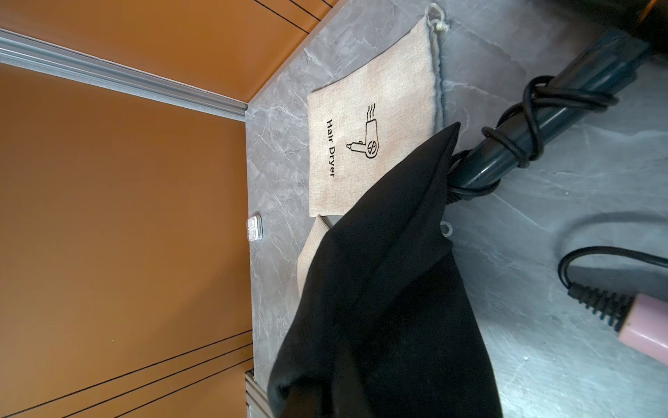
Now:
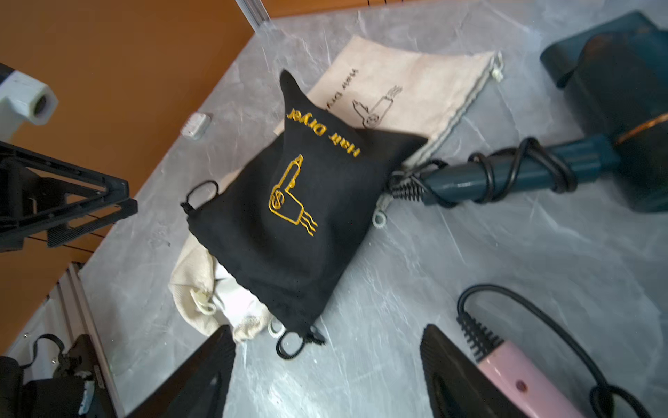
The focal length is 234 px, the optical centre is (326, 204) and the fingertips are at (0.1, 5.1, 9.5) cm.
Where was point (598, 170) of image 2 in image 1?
[627, 67]
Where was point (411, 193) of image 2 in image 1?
[450, 199]
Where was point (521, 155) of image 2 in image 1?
[531, 108]
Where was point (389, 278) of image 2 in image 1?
[480, 279]
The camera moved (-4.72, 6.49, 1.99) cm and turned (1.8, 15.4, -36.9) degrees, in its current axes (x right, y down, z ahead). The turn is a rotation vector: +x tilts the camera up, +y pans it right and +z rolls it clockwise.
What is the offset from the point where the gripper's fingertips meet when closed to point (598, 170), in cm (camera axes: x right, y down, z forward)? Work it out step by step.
In image 1: (627, 67)
Lens distortion: small
Corrected for the turn = (627, 67) rotated by (-1.8, -15.4, 36.9) degrees = (514, 247)
Parallax in x = 514 − 598 = -84 px
Pixels from centre = 514 − 326 = 188 px
Depth = (focal length × move right − pixels from centre × move ahead) ÷ parallax = (234 × (-4.72) − 188 × 1.99) ÷ (-84) = (-1104.48 − 374.12) ÷ (-84) = -1478.6 ÷ (-84) = 17.6 cm
Right of the camera ≈ 20.5 cm
Down from the camera ≈ -2.3 cm
Offset = (right, down, depth) − fingertips = (20.5, -2.3, 17.6) − (0.1, 5.1, 9.5) = (20.4, -7.4, 8.1) cm
Between the fingers? no
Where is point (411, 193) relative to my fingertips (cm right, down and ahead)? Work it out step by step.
In image 1: (450, 199)
Lens distortion: small
Corrected for the turn = (450, 199) rotated by (-1.8, -15.4, 36.9) degrees = (361, 256)
Parallax in y = 256 − 193 = 63 px
Pixels from centre = 256 − 204 = 52 px
Depth = (focal length × move down − pixels from centre × move ahead) ÷ parallax = (234 × 6.49 − 52 × 1.99) ÷ 63 = (1518.66 − 103.48) ÷ 63 = 1415.18 ÷ 63 = 22.5 cm
Right of the camera ≈ 8.2 cm
Down from the camera ≈ -0.9 cm
Offset = (right, down, depth) − fingertips = (8.2, -0.9, 22.5) − (0.1, 5.1, 9.5) = (8.1, -6.0, 13.0) cm
Between the fingers? no
